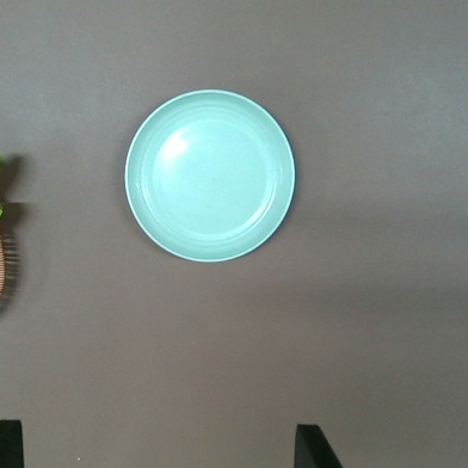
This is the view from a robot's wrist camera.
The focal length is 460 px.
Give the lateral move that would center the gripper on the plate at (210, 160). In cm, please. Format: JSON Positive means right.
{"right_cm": 3.6}
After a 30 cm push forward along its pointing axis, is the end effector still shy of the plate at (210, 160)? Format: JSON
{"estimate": true}
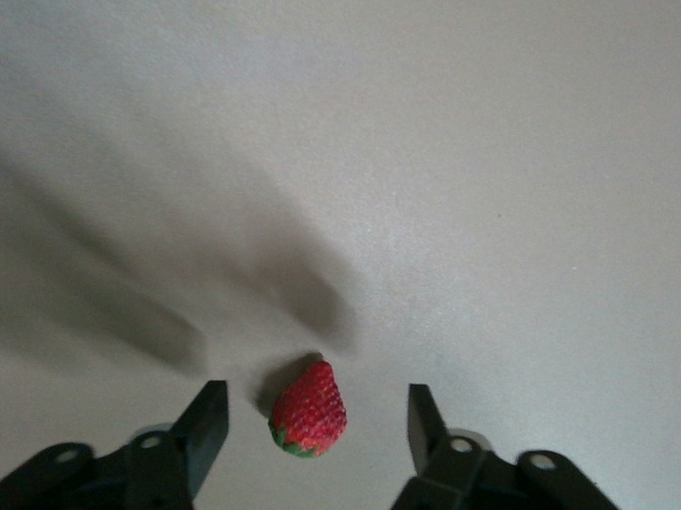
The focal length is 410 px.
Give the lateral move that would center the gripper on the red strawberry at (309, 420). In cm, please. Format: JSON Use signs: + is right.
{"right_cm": -0.4}
